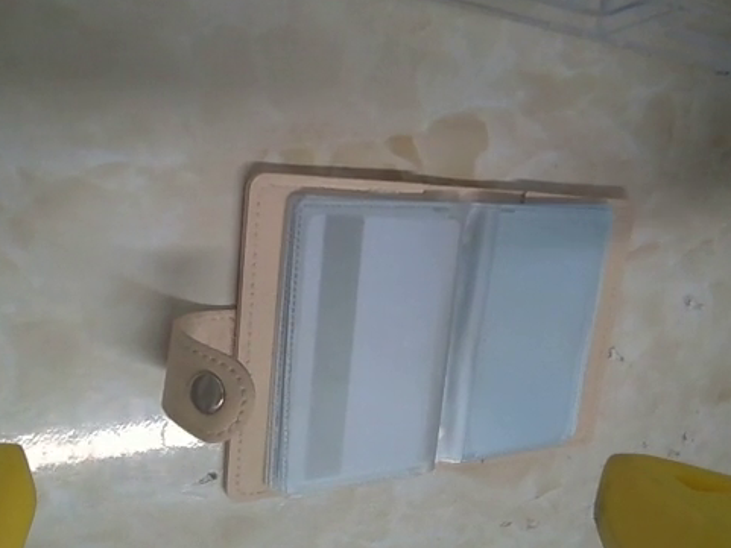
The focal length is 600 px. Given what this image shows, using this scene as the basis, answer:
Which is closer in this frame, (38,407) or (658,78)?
(38,407)

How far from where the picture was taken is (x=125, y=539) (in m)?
0.174

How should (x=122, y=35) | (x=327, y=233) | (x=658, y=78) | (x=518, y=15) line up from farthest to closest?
(x=658, y=78)
(x=518, y=15)
(x=327, y=233)
(x=122, y=35)

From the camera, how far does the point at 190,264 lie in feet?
0.544

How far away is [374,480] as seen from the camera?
20.7 cm

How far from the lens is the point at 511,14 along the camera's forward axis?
7.93 inches

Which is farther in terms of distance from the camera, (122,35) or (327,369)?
(327,369)

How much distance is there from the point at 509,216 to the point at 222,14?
114 mm

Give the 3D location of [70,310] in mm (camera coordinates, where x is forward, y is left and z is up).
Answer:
(152, 78, -10)

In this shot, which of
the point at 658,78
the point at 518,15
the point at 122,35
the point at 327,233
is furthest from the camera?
the point at 658,78

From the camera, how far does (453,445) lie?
22.2 cm

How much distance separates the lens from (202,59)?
15.5cm

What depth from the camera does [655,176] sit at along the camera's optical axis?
256mm

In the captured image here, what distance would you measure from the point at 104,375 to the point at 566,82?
0.604 feet

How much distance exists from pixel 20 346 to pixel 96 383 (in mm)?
22

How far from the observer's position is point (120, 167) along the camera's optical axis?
151mm

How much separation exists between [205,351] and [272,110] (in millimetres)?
71

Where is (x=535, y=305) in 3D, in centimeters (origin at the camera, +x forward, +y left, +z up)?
(22.5, -6.2, -1.2)

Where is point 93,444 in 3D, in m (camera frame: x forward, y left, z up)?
(0.163, 0.077, -0.048)

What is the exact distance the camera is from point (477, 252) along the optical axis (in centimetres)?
20.6

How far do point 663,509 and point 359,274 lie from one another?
0.115 metres

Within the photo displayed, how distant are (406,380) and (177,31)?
0.422 feet

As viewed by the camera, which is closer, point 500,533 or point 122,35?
point 122,35
